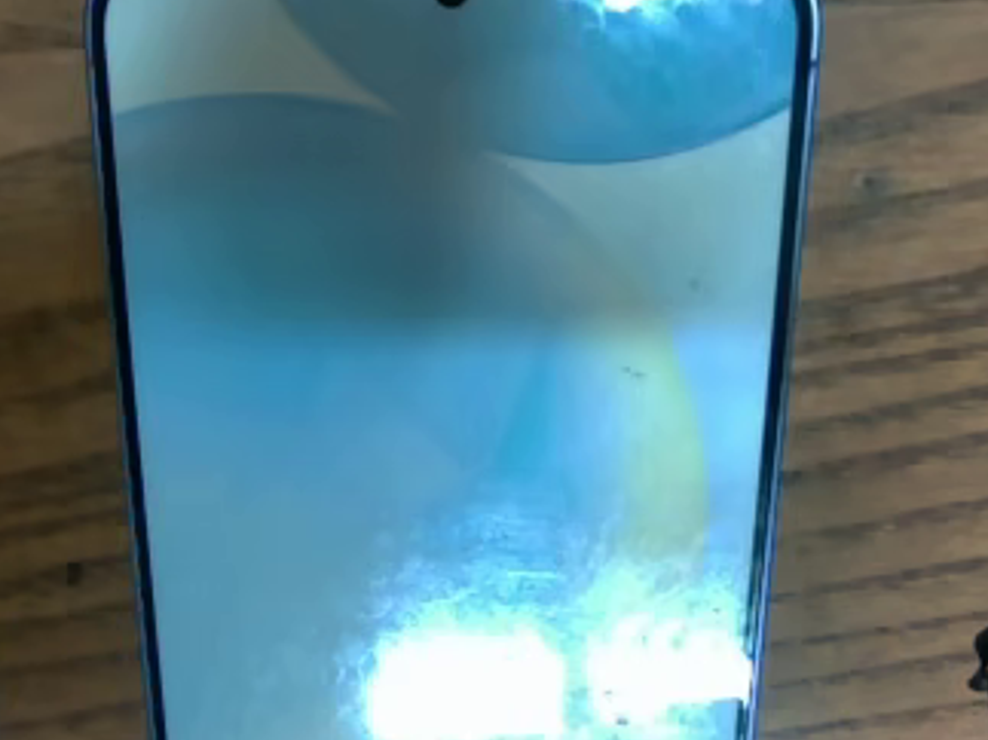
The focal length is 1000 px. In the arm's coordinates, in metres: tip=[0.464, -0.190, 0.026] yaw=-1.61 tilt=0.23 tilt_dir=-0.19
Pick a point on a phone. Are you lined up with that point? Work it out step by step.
Phone: at (454, 139)
Spot straight below the gripper: (447, 532)
Error right in the picture ≈ 0.000 m
Error up in the picture ≈ 0.046 m
Picture right, in the arm's axes = (cos(yaw), sin(yaw)) = (cos(-1.61), sin(-1.61)) = (-0.039, -0.999)
Picture up, in the arm's axes = (-sin(yaw), cos(yaw)) = (0.999, -0.039)
Move = error right × picture right + error up × picture up = 0.000 × (-0.039, -0.999) + 0.046 × (0.999, -0.039) = (0.046, -0.002) m
Goal = tip + move = (0.464, -0.190) + (0.046, -0.002) = (0.510, -0.192) m
Length of the move = √(0.046² + (-0.002)²) = 0.046 m
Lined up (within 0.02 m)? 0.046 ≥ 0.02, so no
